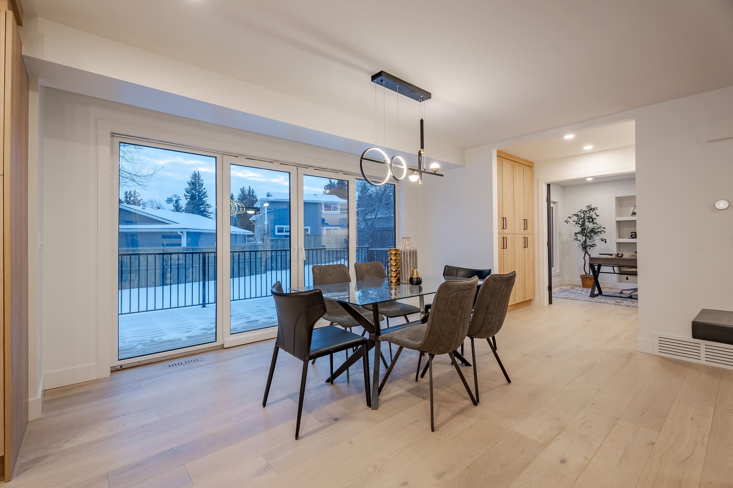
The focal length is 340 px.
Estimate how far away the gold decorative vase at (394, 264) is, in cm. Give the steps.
Opposite edges: (393, 248), (394, 285)
Real size ≈ 35.6 cm
Size in pixels = √((394 − 393)² + (285 − 248)²) = 37 px
Depth = focal length × real size ÷ size in pixels = 340 × 35.6 ÷ 37 = 327.1 cm
